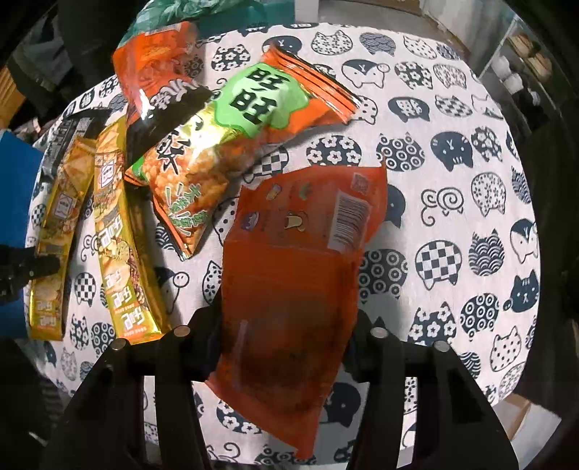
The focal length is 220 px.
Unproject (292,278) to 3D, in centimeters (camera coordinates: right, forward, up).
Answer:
(0.5, 9.0, -1.8)

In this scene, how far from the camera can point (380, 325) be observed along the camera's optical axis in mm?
125

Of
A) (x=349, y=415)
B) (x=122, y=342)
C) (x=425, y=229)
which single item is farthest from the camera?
(x=425, y=229)

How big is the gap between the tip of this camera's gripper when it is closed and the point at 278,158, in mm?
97

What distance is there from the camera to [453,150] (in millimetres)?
132

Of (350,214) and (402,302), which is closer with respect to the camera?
(350,214)

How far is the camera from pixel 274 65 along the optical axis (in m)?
0.12

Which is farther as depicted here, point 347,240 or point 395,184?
point 395,184

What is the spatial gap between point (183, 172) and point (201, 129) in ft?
0.09

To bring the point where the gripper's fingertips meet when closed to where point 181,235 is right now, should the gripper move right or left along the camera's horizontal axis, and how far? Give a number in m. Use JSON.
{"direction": "left", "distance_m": 0.065}

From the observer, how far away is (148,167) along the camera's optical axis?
0.372 ft

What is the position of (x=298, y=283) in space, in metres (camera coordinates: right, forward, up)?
(0.007, 0.090, -0.020)

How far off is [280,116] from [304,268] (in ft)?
0.30

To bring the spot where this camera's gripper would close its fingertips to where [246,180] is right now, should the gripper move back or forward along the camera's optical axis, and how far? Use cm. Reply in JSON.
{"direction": "forward", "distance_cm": 2.9}

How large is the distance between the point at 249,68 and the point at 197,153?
66 millimetres

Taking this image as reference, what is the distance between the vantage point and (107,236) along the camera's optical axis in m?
0.13

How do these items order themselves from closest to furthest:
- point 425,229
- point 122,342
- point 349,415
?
point 122,342
point 349,415
point 425,229

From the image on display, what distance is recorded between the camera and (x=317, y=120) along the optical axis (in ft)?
0.44

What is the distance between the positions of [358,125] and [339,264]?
124 mm

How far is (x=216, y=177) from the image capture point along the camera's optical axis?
12.4cm

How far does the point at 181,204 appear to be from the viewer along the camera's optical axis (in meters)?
0.12

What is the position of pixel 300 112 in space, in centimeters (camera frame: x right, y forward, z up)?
(1.3, 12.4, 7.6)

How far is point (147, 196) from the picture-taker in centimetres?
16.4

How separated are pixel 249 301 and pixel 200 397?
0.306 feet

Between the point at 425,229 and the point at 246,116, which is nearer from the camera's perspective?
the point at 246,116

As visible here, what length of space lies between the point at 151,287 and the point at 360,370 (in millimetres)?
132

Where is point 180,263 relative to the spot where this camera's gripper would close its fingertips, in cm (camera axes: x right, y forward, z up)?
(-7.4, 2.1, 1.5)
